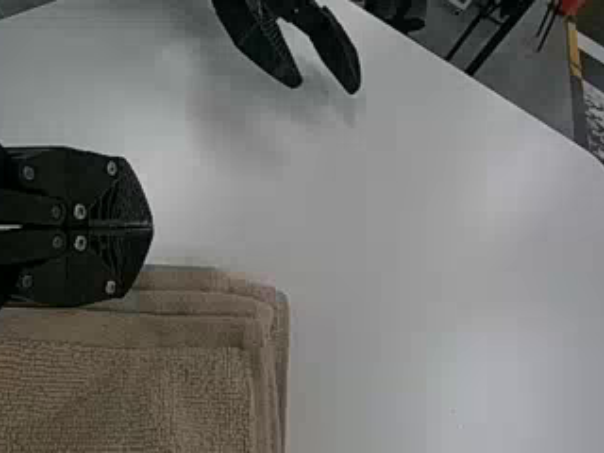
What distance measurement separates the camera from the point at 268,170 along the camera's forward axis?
0.314 m

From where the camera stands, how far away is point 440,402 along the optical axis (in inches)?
10.10

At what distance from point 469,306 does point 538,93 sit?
334.0cm

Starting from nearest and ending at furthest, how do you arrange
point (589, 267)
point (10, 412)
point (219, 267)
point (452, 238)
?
point (10, 412), point (219, 267), point (452, 238), point (589, 267)

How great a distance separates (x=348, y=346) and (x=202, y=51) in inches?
11.17

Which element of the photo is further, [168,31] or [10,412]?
[168,31]

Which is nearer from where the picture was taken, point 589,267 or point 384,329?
point 384,329

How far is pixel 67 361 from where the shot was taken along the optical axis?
187 mm

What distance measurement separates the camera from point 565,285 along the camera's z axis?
14.73 inches

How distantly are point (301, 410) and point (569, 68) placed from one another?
14.389ft

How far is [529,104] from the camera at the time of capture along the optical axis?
9.397 feet

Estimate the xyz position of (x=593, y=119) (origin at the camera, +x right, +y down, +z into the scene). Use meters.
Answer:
(2.190, -0.803, 3.124)

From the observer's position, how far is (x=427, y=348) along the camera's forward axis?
277mm

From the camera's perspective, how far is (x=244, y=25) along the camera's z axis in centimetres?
28.7

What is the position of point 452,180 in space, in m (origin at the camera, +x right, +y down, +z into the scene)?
(0.145, -0.045, 0.401)

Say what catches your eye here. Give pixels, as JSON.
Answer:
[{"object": "towel", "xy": [100, 385]}]

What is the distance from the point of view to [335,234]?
30.3cm

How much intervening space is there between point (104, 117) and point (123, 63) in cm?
6.6
